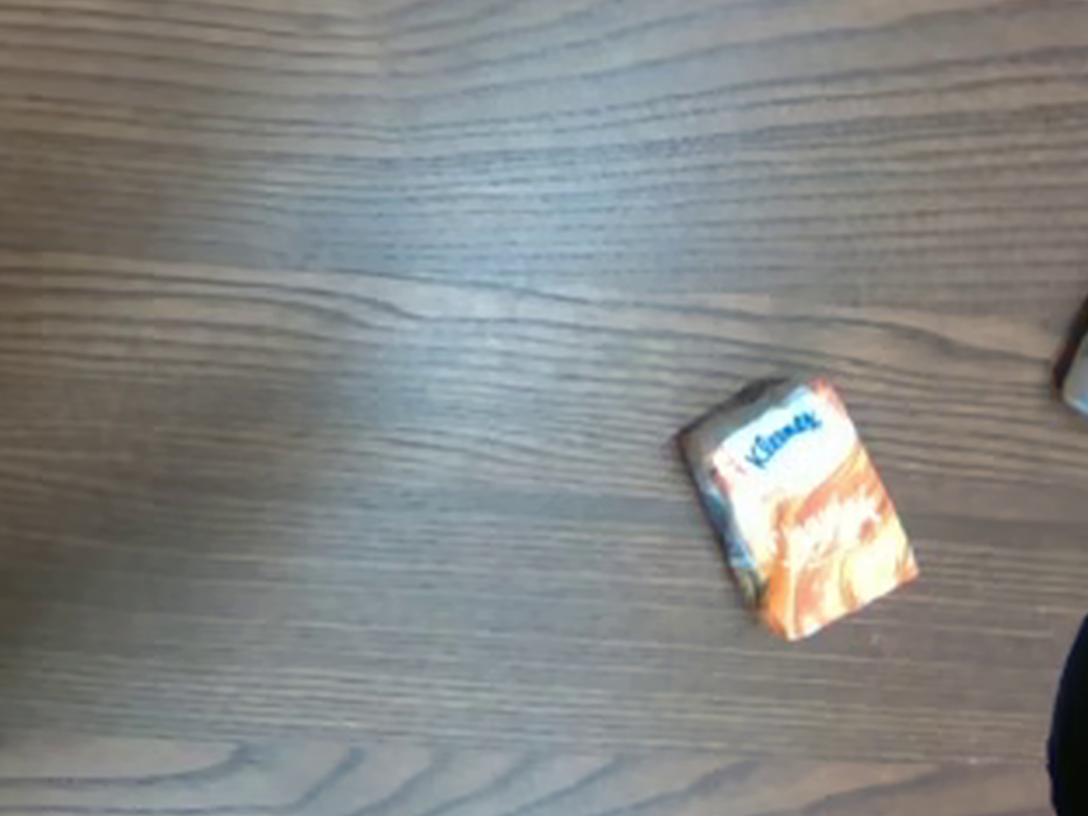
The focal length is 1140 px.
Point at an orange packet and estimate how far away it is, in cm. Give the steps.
Pixel: (792, 495)
Endpoints: (742, 396), (850, 612)
Apparent size = sqrt((850 - 742)**2 + (612 - 396)**2) = 241 px
True size ~ 7.9 cm
Distance = focal length * true size / apparent size = 1140 * 7.9 / 241 = 37.4 cm
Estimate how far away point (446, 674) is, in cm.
39.5
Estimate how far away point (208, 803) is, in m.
0.388
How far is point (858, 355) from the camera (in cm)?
40.9
